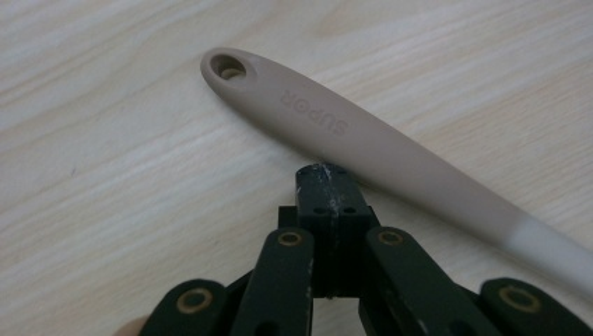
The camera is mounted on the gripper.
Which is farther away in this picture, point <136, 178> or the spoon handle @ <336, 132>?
point <136, 178>

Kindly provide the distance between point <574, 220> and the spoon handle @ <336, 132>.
around 10.4 centimeters

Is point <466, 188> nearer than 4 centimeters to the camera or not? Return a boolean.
false

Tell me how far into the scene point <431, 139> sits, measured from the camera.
around 11.8 centimeters

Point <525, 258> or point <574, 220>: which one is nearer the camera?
point <525, 258>

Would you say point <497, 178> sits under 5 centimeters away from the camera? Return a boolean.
false

